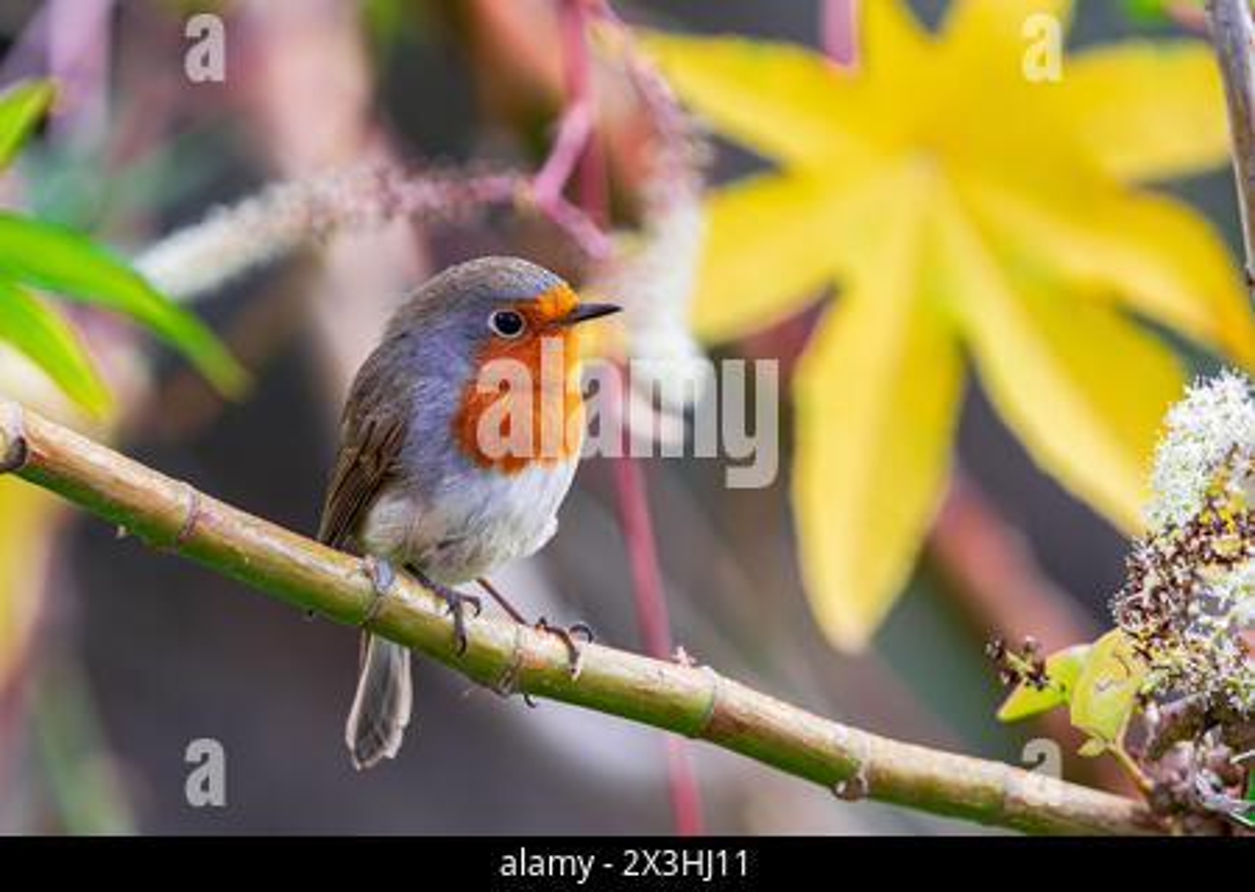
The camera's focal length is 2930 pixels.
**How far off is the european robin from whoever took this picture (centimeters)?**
71.6

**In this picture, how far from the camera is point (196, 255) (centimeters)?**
72.3

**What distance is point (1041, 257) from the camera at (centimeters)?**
78.3

